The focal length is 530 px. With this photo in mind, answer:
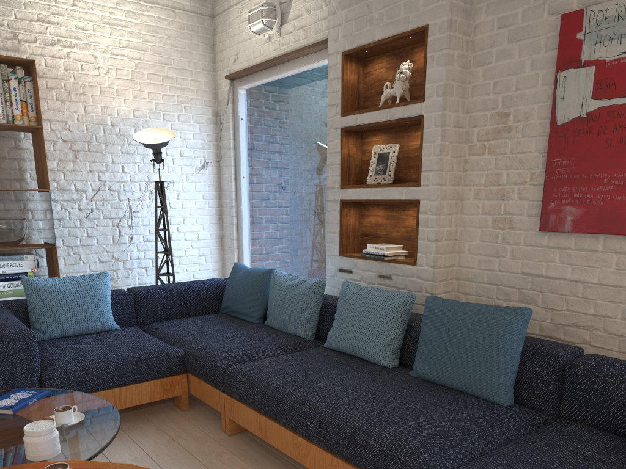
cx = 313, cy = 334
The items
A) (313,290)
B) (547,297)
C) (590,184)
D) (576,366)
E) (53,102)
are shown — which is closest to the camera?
(576,366)

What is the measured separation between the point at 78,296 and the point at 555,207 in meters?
2.78

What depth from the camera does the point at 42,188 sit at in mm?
3950

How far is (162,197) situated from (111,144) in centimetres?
63

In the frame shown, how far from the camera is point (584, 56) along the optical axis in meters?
2.32

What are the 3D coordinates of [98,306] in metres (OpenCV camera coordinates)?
(-1.38, -0.18, 3.44)

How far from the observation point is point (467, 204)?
2936mm

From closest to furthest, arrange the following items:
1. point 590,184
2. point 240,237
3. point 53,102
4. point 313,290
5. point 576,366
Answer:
1. point 576,366
2. point 590,184
3. point 313,290
4. point 53,102
5. point 240,237

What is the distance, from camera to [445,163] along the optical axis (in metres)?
2.84

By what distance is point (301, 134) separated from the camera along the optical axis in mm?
4145

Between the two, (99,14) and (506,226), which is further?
(99,14)

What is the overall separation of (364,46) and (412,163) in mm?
738

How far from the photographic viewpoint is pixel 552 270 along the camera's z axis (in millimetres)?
2610

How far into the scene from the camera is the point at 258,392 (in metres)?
2.59

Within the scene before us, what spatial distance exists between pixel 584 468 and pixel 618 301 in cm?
103

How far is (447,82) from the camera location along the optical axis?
2734 mm

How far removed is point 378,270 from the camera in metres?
3.31

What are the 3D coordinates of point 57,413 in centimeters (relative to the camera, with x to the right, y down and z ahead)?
(-98, 31, 205)

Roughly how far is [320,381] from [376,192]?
1.34 m

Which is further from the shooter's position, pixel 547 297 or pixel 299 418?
pixel 547 297

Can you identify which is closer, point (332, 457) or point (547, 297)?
point (332, 457)

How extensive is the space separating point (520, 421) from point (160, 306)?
8.66 feet

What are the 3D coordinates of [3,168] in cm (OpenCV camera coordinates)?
(-230, -123, 396)
